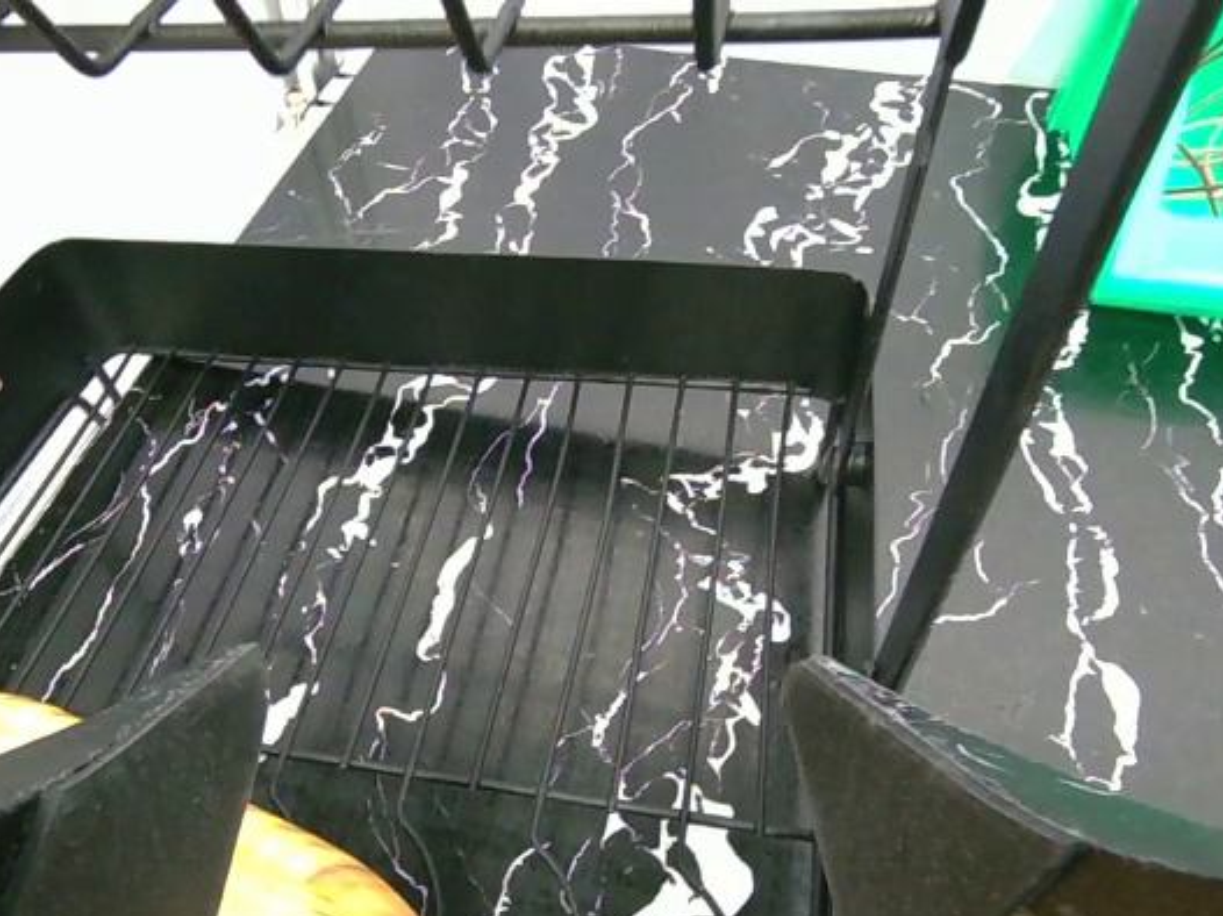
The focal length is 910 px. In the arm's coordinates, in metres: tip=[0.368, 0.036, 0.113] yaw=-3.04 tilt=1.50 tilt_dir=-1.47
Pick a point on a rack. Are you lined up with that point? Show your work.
Rack: pixel (149, 377)
Spot straight below the gripper: (549, 881)
Offset right in the picture ≈ -0.153 m
Offset up in the picture ≈ 0.188 m
Picture right, in the arm's axes = (cos(yaw), sin(yaw)) = (cos(-3.04), sin(-3.04)) = (-0.995, -0.101)
Picture up, in the arm's axes = (-sin(yaw), cos(yaw)) = (0.101, -0.995)
Move = offset right * picture right + offset up * picture up = -0.153 * (-0.995, -0.101) + 0.188 * (0.101, -0.995) = (0.171, -0.172) m
Goal = tip + move = (0.368, 0.036) + (0.171, -0.172) = (0.539, -0.136) m
Length of the move = sqrt(0.171^2 + (-0.172)^2) = 0.243 m
Lined up (within 0.02 m)? 0.243 >= 0.02, so no
